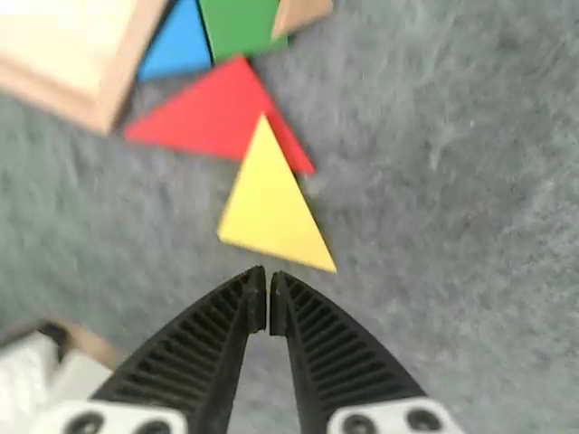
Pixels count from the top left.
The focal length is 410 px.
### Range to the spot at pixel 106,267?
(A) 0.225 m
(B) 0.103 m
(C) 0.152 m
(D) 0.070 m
A

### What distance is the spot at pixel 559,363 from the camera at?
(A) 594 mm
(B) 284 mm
B

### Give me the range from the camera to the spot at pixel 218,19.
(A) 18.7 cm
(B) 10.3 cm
A

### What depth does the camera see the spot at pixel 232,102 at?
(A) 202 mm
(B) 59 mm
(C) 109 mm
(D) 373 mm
A

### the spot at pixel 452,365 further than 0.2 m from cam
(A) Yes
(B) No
A

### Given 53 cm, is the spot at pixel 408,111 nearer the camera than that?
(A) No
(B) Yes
B

